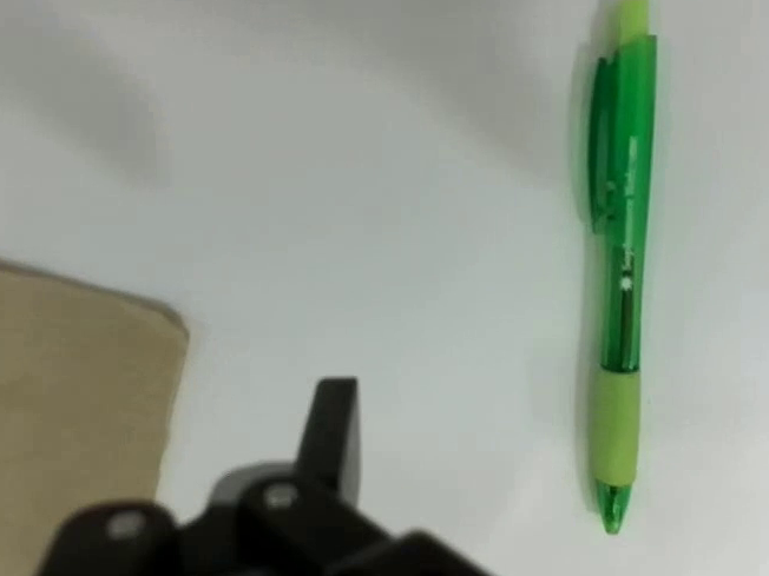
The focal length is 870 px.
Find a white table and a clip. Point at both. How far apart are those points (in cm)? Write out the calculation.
White table: at (396, 179), depth ≈ 20.9 cm
Clip: at (599, 144), depth ≈ 20.3 cm
Offset across the image ≈ 4.8 cm
Depth offset = 20.9 - 20.3 = 0.6 cm
Straight-line distance = √(offset across the image² + depth offset²) = √(4.8² + 0.6²) = 4.8 cm
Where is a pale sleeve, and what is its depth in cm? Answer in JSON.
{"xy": [617, 428], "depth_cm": 22.6}
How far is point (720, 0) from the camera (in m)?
0.197
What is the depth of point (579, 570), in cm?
25.0
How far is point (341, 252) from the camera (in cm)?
21.5
